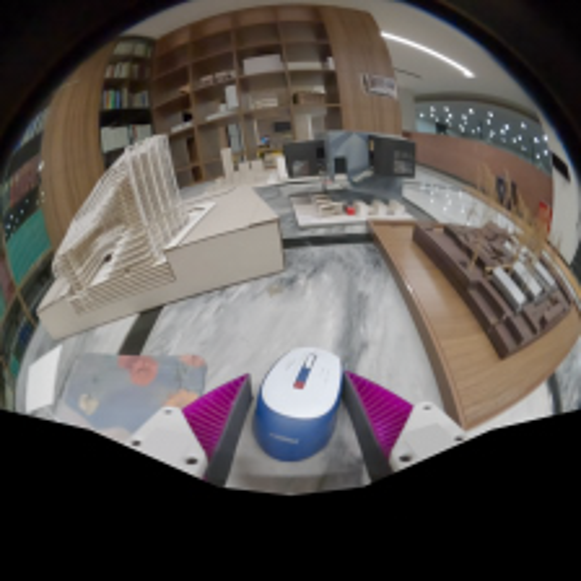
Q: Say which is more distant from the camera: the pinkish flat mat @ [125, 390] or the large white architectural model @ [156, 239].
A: large white architectural model
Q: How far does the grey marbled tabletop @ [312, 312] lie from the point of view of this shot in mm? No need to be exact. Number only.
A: 279
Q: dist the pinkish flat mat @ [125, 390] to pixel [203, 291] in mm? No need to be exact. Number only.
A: 189
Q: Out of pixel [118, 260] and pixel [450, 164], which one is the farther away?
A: pixel [450, 164]
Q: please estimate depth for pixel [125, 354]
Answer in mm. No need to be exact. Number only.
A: 241
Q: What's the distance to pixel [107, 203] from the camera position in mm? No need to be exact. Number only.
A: 273
